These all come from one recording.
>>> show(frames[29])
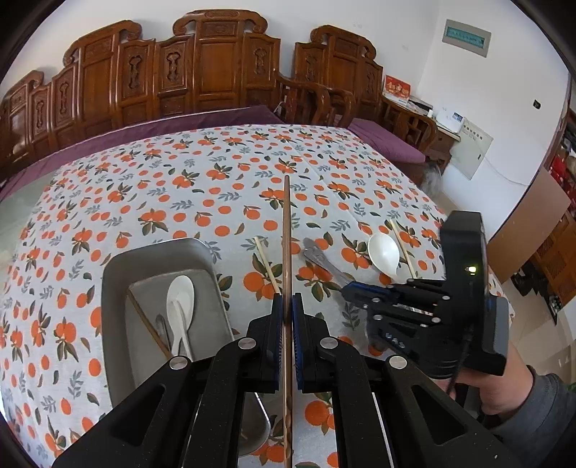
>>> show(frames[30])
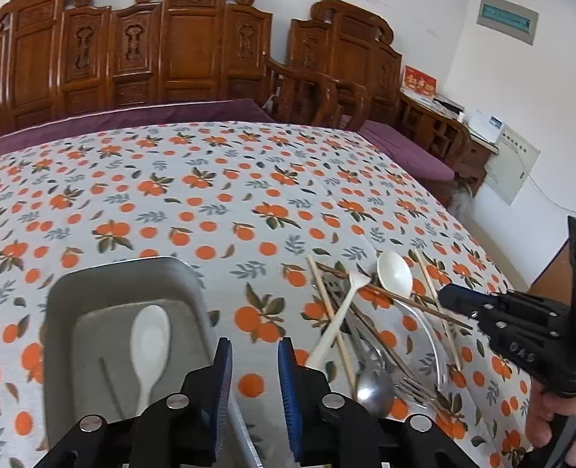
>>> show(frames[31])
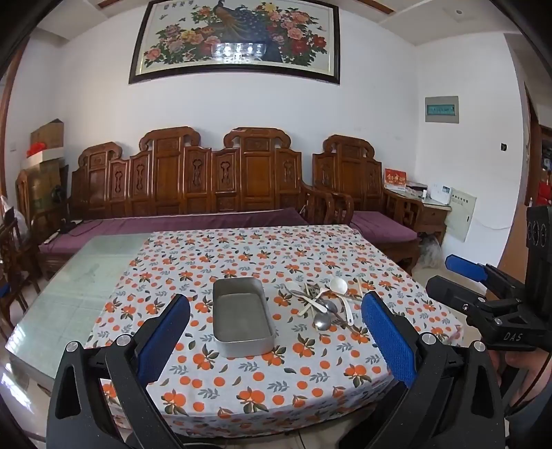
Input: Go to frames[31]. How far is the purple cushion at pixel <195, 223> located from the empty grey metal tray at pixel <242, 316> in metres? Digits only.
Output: 0.999
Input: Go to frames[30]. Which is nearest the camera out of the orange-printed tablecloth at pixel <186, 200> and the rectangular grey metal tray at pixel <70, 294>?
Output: rectangular grey metal tray
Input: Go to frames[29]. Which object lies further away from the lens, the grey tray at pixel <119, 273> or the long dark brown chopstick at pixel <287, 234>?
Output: grey tray
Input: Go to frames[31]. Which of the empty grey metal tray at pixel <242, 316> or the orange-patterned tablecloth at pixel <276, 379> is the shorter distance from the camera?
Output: orange-patterned tablecloth
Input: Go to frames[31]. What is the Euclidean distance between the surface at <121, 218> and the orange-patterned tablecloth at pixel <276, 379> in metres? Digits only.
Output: 1.655
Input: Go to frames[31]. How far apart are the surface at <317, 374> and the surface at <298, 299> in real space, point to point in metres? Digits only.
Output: 0.231
